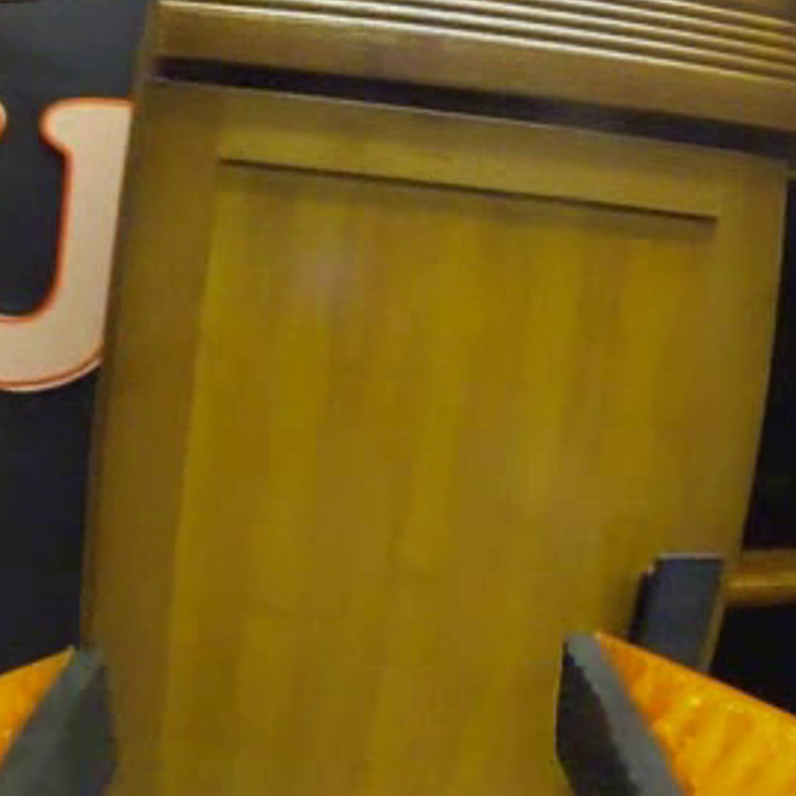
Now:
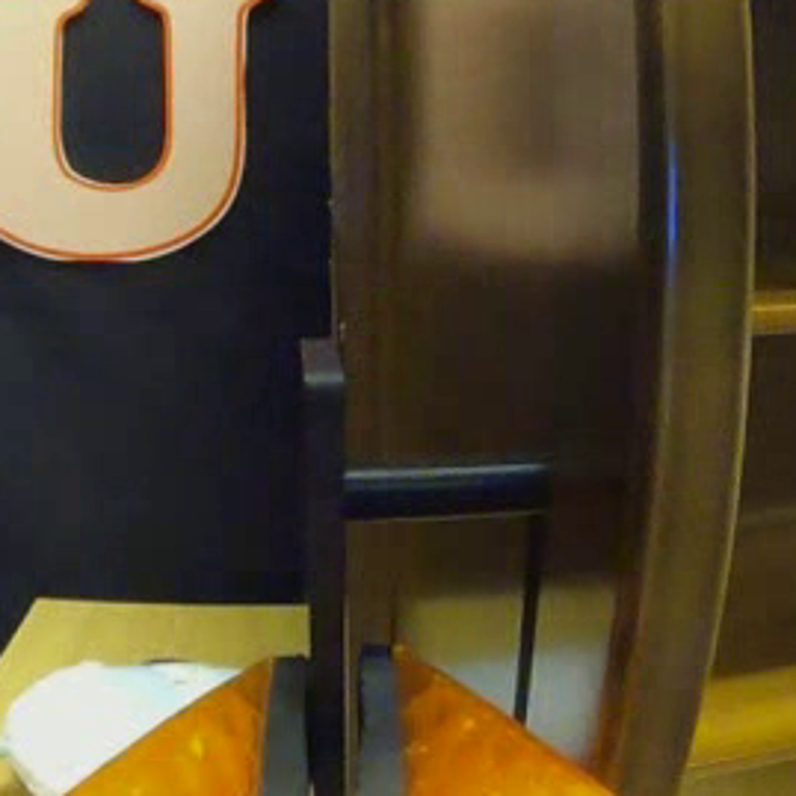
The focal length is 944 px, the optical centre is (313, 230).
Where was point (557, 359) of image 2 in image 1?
moved
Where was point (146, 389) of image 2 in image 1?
[12, 503]
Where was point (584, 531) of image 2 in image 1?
moved
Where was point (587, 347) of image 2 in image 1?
moved
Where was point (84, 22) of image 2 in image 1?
out of view
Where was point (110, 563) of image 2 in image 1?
out of view
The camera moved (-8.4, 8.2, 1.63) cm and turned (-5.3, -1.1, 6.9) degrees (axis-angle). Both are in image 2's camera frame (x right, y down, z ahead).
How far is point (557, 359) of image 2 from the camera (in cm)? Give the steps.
Match in image 1: it moved, so can't triangulate
Depth by eye: about 16.2 cm
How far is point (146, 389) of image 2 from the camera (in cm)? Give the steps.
Match in image 1: (12, 503)
Lens distortion: too large to triangulate
Depth by eye: about 84.4 cm
